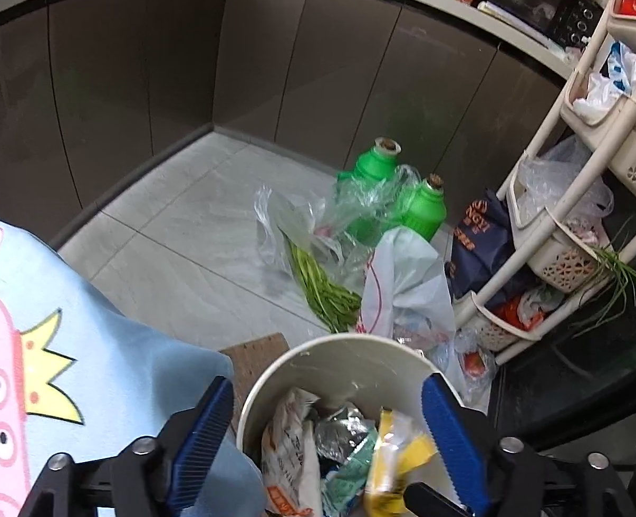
- Quick one: the spot at (395, 136) nearer the lens than the spot at (406, 65)? (yes/no)
- no
- Distance of the spot at (188, 374) from the lens? Use a full sentence.
- As far as I can tell, the spot at (188, 374) is 164 mm from the camera.
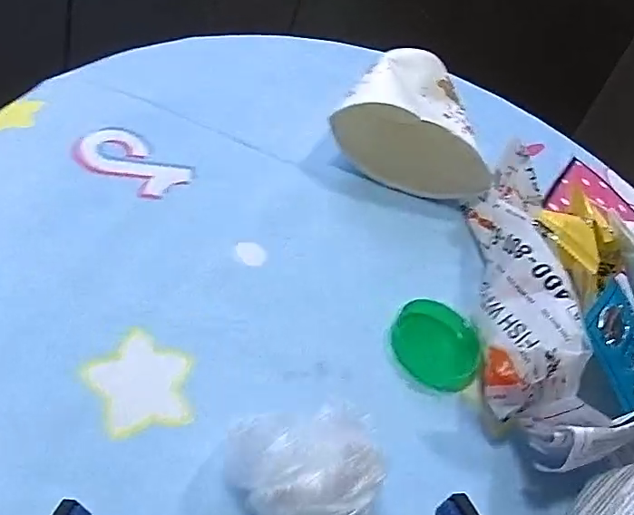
- Quick one: the spot at (70, 279) nearer the lens than the spot at (246, 138)? (yes/no)
- yes
- Distance of the spot at (326, 248) from the lens? Use a full sentence.
- As far as I can tell, the spot at (326, 248) is 238 mm from the camera.
